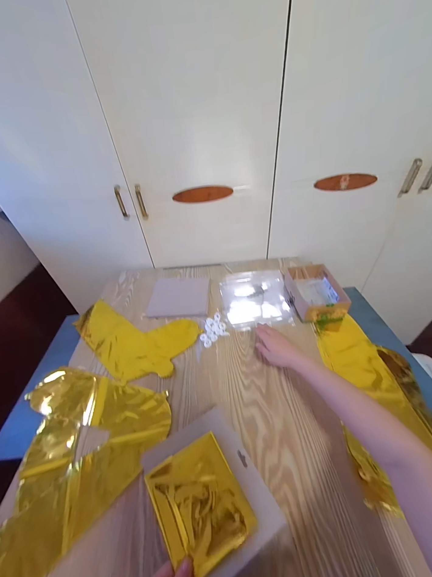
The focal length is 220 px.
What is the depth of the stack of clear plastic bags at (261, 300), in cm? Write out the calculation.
Endpoints: (222, 305), (286, 294)
Real span ≈ 21.1 cm
Apparent span = √((286 − 222)² + (305 − 294)²) = 65 px
Distance from the camera = focal length × real span ÷ apparent span = 220 × 21.1 ÷ 65 = 71.4 cm
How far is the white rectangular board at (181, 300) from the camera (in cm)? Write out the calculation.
Endpoints: (150, 298), (208, 297)
Real span ≈ 19.7 cm
Apparent span = √((208 − 150)² + (298 − 297)²) = 58 px
Distance from the camera = focal length × real span ÷ apparent span = 220 × 19.7 ÷ 58 = 74.7 cm
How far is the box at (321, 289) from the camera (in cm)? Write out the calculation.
Endpoints: (288, 294), (347, 294)
Real span ≈ 18.1 cm
Apparent span = 347 − 288 = 59 px
Distance from the camera = focal length × real span ÷ apparent span = 220 × 18.1 ÷ 59 = 67.5 cm
